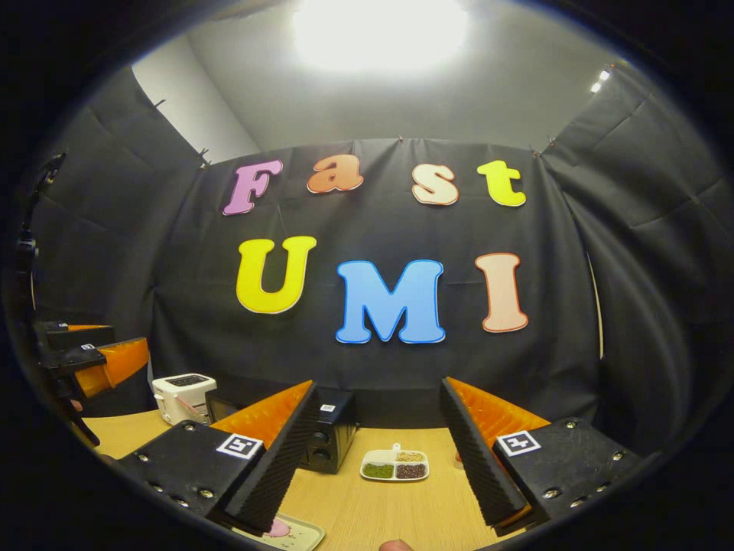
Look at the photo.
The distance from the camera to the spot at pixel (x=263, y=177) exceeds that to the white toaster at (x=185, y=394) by 54.1 cm.
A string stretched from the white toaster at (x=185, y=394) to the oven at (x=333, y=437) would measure 44.6 cm.
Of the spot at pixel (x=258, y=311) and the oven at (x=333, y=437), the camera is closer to the oven at (x=333, y=437).
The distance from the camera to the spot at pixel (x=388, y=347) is 70.0 cm.
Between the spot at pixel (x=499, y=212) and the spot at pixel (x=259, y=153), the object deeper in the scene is the spot at pixel (x=259, y=153).
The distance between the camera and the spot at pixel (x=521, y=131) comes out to 181.1 cm.
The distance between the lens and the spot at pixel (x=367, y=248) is 82.1 cm.
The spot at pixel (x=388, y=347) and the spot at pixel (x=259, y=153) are 125.4 cm apart.
